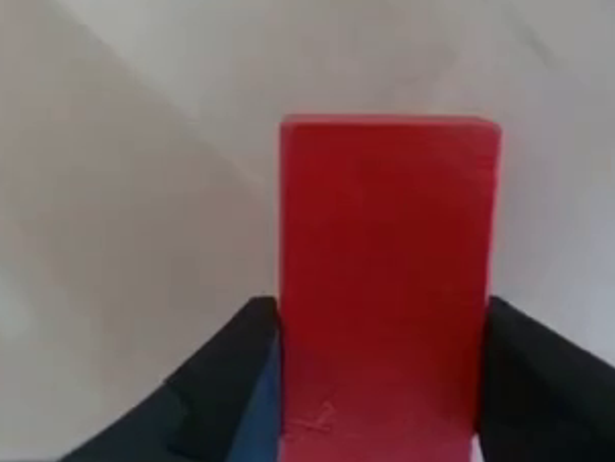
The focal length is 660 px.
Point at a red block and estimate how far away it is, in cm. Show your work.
Position in the image: (387, 210)
Edge pixels: (280, 311), (485, 316)
Size in the image = sqrt((485 - 280)^2 + (316 - 311)^2) = 205 px
Real size: about 2.9 cm
Depth = focal length * real size / size in the image = 660 * 2.9 / 205 = 9.3 cm
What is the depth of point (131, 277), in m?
0.129
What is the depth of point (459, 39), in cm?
11.7
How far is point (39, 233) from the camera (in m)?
0.126
